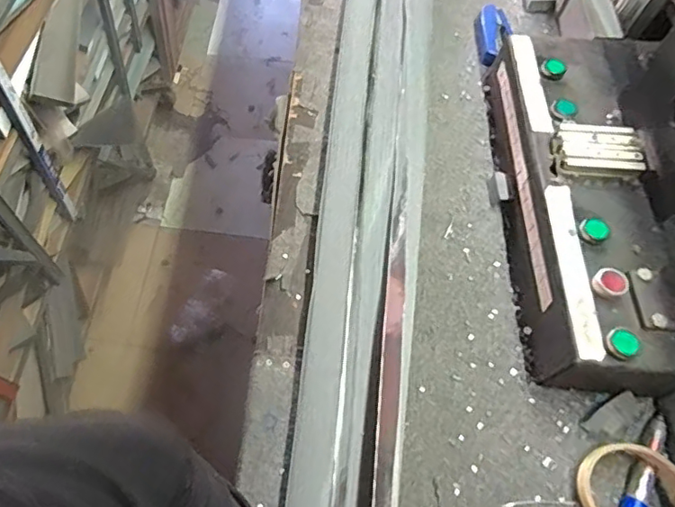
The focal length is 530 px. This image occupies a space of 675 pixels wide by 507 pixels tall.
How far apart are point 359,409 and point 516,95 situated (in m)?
0.451

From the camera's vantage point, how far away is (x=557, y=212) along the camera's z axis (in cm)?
63.1

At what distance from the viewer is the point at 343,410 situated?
1.827 feet

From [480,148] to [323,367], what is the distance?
38.9 cm

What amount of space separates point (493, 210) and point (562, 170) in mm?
101

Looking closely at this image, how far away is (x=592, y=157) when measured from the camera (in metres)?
0.638

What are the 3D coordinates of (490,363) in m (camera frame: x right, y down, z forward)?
(0.161, 0.117, 0.627)

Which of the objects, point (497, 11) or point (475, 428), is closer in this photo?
point (475, 428)

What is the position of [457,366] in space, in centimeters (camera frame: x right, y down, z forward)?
(12.5, 12.0, 62.1)

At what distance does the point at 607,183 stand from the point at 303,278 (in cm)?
35.6

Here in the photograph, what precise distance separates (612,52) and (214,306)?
1.192 m

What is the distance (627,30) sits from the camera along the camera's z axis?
2.637 ft

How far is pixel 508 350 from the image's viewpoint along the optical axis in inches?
25.10

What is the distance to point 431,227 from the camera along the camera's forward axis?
2.289 feet

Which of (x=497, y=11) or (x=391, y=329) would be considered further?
(x=497, y=11)

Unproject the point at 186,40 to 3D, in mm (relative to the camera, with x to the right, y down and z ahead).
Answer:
(-622, -877, 2047)

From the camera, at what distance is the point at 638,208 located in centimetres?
63.7

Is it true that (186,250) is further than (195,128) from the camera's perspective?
No

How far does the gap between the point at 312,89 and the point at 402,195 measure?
0.796 ft

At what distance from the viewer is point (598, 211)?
0.634 metres

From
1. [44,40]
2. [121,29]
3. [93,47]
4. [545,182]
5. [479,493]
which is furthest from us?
[121,29]

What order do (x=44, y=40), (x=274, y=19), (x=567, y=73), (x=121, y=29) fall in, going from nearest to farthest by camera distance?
1. (x=567, y=73)
2. (x=44, y=40)
3. (x=121, y=29)
4. (x=274, y=19)

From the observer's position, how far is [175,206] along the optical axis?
1.736 meters
